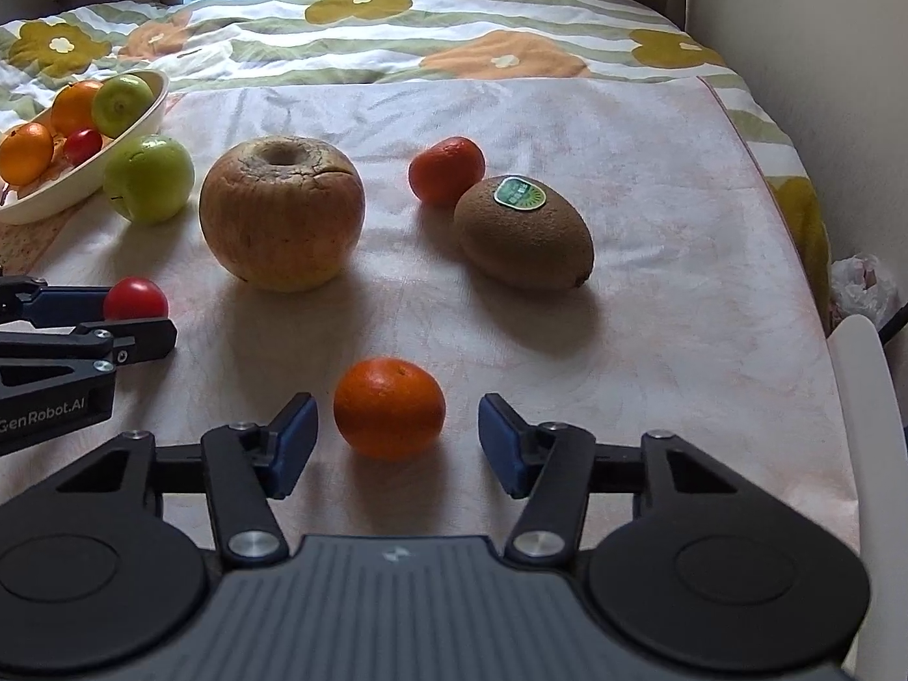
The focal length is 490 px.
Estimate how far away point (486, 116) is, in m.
0.303
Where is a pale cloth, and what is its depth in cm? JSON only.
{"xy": [693, 330], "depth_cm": 18.0}
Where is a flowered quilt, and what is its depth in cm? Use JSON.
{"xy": [469, 30], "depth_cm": 85.7}
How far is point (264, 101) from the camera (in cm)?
35.2
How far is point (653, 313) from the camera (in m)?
0.189
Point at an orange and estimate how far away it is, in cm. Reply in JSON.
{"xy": [389, 406], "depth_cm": 13.2}
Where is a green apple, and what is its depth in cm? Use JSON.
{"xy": [147, 181], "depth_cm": 23.8}
